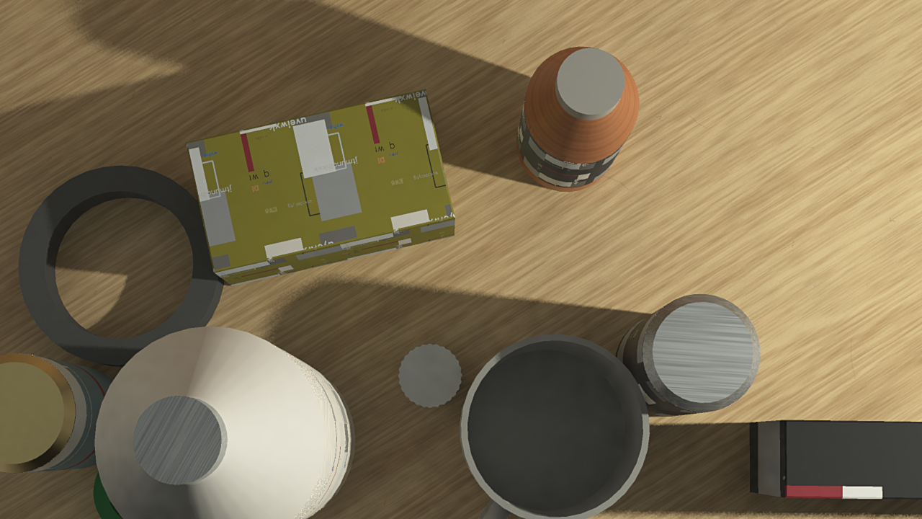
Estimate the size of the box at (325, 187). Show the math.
Real size ~ 11.9 cm
Edges: (201, 215), (442, 162)
Apparent size = sqrt((442 - 201)**2 + (215 - 162)**2) = 247 px
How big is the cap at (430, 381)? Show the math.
Real size ~ 3.2 cm
Edges: (426, 345), (433, 406)
Apparent size = sqrt((433 - 426)**2 + (406 - 345)**2) = 61 px
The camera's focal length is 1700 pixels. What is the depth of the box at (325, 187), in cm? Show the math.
Depth = focal length * real size / apparent size = 1700 * 11.9 / 247 = 81.9 cm
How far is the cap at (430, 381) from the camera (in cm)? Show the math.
Depth = focal length * real size / apparent size = 1700 * 3.2 / 61 = 89.2 cm
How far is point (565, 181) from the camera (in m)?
0.864
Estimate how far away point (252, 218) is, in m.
0.822
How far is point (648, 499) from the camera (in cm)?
88.3
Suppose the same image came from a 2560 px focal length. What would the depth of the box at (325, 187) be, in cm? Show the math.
Depth = focal length * real size / apparent size = 2560 * 11.9 / 247 = 123.3 cm
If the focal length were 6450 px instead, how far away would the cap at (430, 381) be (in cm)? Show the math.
Depth = focal length * real size / apparent size = 6450 * 3.2 / 61 = 338.4 cm
